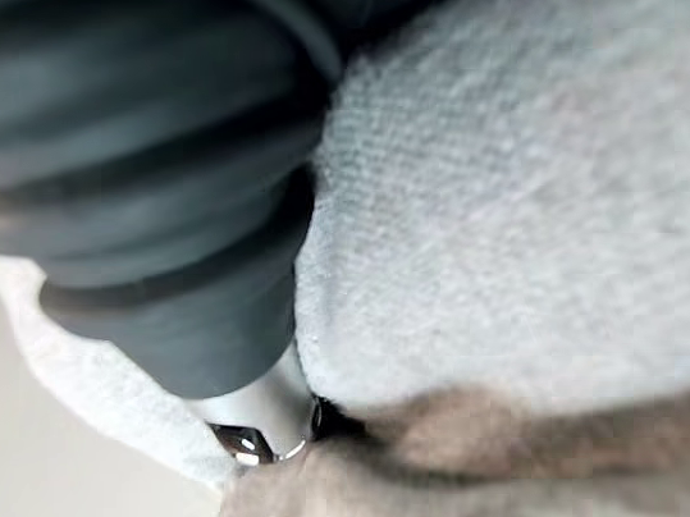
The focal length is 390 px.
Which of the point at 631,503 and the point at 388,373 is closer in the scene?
the point at 631,503

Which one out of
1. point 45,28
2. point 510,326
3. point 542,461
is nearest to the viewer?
point 45,28

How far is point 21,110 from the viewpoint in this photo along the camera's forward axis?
0.041 meters

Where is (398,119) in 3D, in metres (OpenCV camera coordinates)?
(0.008, -0.022, 0.061)

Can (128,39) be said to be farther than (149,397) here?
No

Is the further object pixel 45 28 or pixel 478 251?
pixel 478 251

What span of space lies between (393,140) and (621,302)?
0.047 m

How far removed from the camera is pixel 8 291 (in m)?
0.084

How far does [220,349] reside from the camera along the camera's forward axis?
0.065 metres

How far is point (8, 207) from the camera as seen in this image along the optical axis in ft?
0.154

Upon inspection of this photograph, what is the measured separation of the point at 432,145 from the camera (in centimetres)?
6.0

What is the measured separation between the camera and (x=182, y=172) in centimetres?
4.6

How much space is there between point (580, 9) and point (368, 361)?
0.060 m

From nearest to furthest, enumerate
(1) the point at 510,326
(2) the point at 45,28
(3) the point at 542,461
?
(2) the point at 45,28, (3) the point at 542,461, (1) the point at 510,326

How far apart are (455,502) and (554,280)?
0.138 feet

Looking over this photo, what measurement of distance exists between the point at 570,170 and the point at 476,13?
0.94 inches

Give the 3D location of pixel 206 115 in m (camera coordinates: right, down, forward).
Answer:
(-0.017, -0.017, 0.047)

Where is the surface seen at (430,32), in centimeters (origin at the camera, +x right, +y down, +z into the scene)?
(1.2, -3.1, 5.6)

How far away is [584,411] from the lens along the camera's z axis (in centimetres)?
5.7

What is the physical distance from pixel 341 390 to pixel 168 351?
0.115 feet

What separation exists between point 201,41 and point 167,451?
3.92 inches

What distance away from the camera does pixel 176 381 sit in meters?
0.069

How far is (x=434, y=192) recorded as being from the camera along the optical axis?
6.1 centimetres
